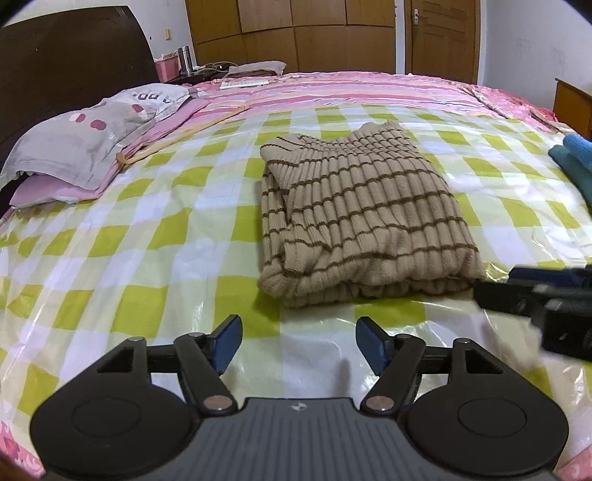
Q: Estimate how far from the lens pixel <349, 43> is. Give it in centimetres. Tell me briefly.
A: From the viewpoint of this photo, pixel <349, 43> is 172.5 centimetres away.
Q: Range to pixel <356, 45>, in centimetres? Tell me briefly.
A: The camera sees pixel <356, 45> at a depth of 173.3 centimetres.
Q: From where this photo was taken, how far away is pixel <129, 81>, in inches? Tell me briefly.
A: The distance from the camera to pixel <129, 81> is 35.5 inches.
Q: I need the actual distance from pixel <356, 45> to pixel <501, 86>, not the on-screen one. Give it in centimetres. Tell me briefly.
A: In the real scene, pixel <356, 45> and pixel <501, 86> are separated by 168.2 centimetres, point to point.
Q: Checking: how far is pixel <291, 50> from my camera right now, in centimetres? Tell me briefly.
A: In camera coordinates, pixel <291, 50> has a depth of 178.3 centimetres.
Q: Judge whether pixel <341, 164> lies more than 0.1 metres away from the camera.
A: Yep
